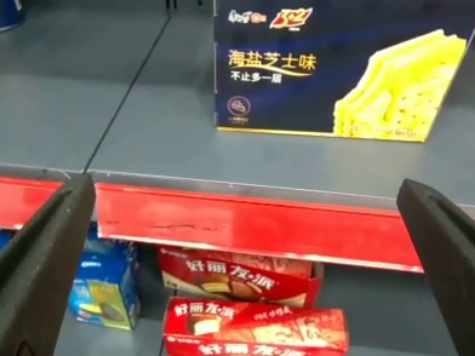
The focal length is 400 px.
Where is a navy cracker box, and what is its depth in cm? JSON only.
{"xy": [337, 62], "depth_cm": 25.1}
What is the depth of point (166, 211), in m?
0.263
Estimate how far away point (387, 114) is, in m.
0.276
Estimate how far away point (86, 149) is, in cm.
28.7
